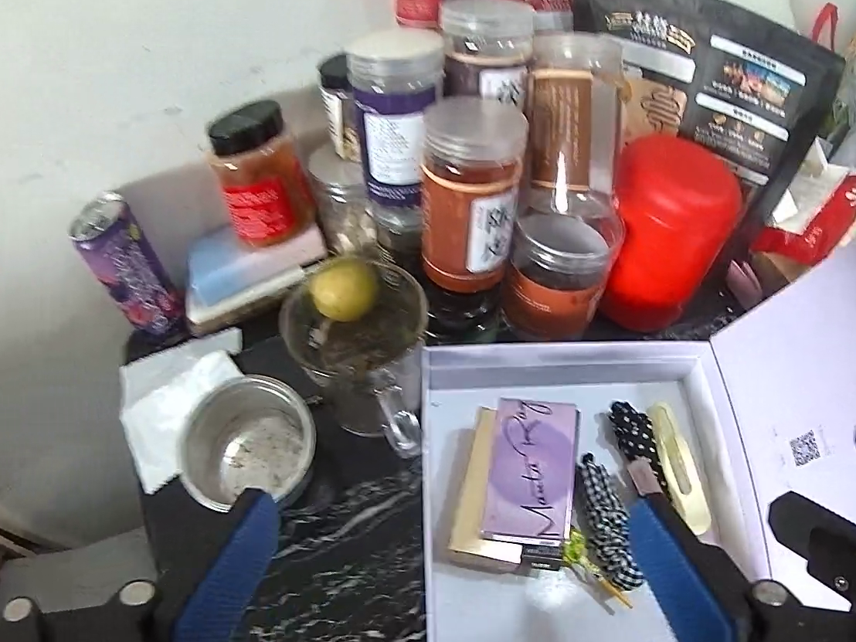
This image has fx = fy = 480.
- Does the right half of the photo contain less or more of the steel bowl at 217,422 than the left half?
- less
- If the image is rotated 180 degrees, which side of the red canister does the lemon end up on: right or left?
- right
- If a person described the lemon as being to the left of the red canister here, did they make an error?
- no
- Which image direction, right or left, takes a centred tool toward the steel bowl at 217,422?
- left
